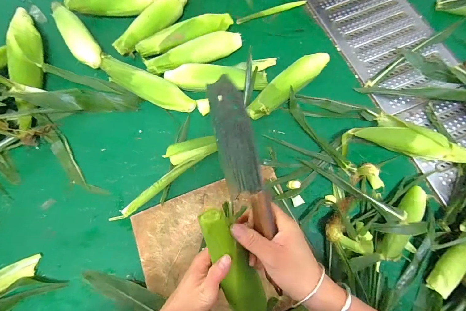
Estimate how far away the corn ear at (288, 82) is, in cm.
56.6
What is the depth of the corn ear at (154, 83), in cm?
54.4
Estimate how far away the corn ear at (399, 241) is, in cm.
47.8
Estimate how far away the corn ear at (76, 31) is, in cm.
58.9
